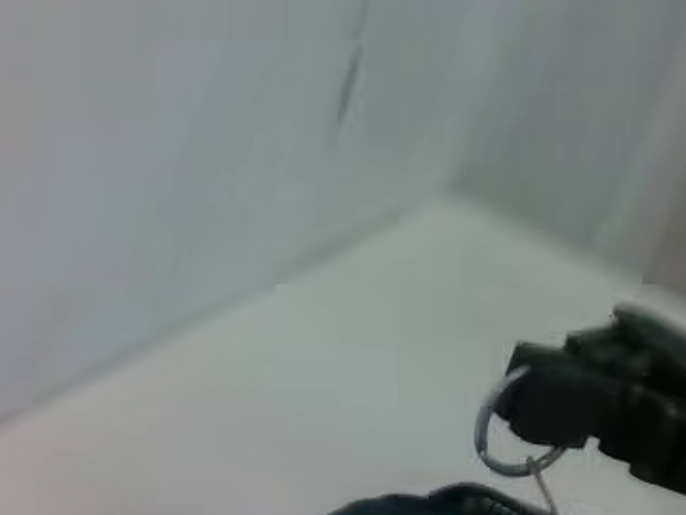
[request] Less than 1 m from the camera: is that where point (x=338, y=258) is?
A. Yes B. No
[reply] A
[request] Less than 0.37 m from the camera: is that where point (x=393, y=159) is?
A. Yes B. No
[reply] B
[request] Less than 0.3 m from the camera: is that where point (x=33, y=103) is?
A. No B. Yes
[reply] A
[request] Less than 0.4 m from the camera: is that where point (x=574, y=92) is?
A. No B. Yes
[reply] A
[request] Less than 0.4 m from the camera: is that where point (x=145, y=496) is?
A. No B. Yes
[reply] A
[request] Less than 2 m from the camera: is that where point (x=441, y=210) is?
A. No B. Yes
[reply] B
